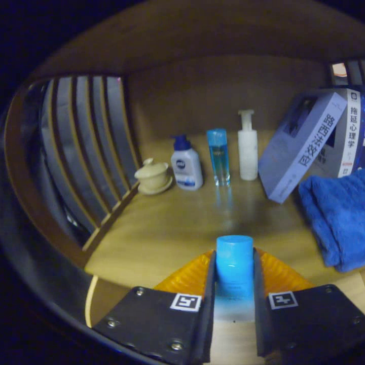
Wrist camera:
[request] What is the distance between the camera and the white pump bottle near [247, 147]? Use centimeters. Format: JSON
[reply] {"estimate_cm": 33.1}
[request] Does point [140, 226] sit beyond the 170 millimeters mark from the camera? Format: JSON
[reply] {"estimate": true}
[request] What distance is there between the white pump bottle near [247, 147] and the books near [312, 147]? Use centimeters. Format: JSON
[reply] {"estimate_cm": 15.3}
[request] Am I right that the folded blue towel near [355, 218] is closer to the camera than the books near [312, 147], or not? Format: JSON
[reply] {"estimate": true}
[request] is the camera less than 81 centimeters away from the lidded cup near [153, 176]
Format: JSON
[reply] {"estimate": true}
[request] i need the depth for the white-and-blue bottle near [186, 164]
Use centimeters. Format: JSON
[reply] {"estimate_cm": 34.9}
